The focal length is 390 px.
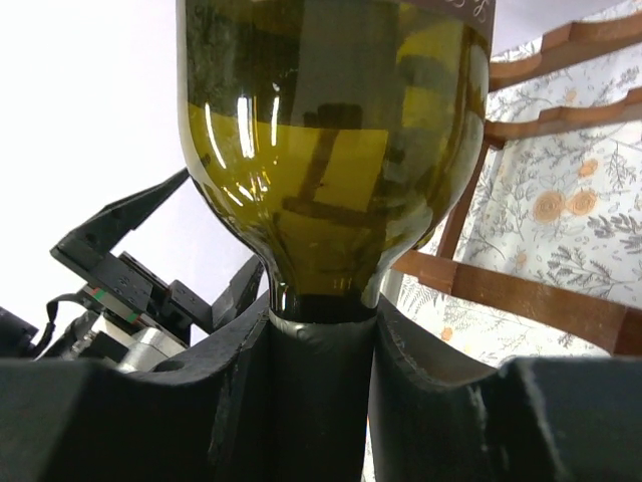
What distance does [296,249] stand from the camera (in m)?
0.097

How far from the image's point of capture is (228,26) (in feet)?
0.269

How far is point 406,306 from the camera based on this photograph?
2.125ft

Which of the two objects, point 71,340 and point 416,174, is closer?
point 416,174

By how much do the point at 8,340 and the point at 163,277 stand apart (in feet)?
1.335

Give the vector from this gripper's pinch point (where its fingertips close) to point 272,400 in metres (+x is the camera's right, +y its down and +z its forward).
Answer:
(-0.013, 0.025, -0.037)

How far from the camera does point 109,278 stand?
0.763 ft

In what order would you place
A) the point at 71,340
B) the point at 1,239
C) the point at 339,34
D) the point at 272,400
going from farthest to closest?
the point at 1,239
the point at 71,340
the point at 272,400
the point at 339,34

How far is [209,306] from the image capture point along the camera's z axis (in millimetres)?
334

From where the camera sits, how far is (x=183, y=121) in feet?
0.325

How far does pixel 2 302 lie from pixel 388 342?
2.304 feet

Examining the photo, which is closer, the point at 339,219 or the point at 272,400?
the point at 339,219

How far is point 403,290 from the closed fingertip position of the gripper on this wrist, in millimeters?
539

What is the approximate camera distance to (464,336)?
510mm

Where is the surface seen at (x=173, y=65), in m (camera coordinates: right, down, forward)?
(-0.234, -0.276, 0.599)

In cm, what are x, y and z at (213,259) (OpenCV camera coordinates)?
(-18.9, 2.4, 66.3)

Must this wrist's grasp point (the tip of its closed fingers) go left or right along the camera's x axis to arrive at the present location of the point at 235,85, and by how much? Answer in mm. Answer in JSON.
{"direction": "left", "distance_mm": 18}

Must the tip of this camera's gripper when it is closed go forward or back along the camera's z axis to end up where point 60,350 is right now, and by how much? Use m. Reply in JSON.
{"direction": "forward", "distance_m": 0.098}

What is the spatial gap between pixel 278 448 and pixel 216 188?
0.244ft

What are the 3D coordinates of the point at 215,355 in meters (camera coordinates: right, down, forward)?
(-0.023, 0.023, 0.082)

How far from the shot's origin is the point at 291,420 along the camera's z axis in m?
0.109

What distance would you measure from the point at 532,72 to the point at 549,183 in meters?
0.157

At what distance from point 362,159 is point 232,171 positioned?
0.099 ft

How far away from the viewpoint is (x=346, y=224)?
0.093m

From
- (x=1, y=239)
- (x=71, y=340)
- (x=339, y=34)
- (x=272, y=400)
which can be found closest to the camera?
(x=339, y=34)

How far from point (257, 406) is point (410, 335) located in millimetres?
42

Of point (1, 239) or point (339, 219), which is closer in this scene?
point (339, 219)
